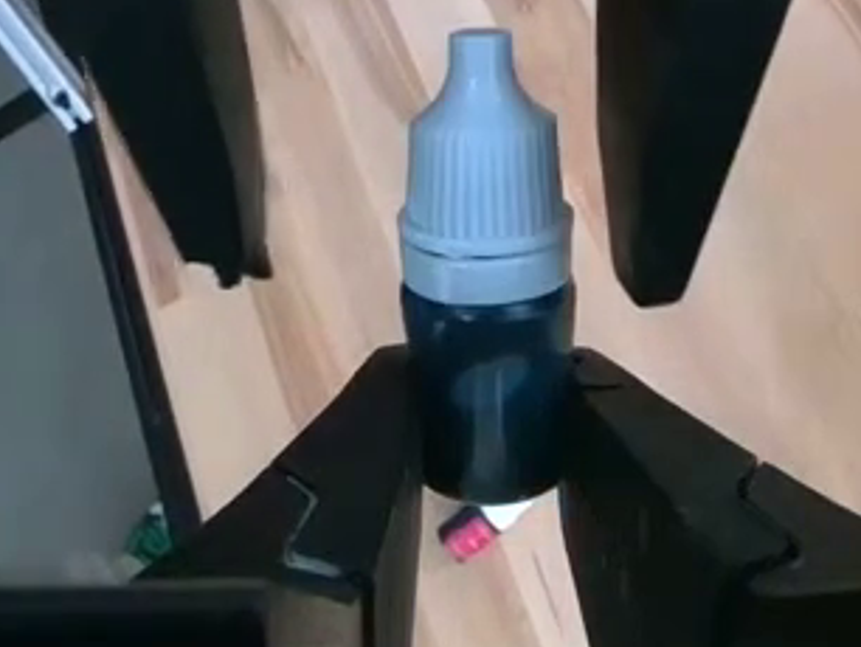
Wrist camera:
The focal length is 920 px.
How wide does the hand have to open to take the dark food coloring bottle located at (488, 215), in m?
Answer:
Roughly 0.016 m.
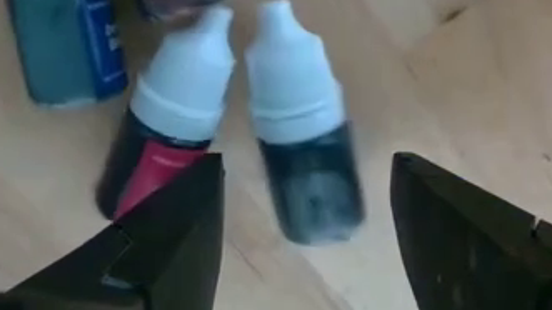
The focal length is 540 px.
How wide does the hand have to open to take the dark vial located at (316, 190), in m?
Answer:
Roughly 0.018 m.
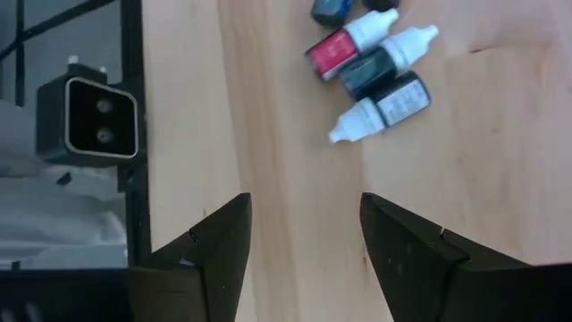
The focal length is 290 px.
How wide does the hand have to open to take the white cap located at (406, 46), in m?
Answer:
Roughly 0.014 m.
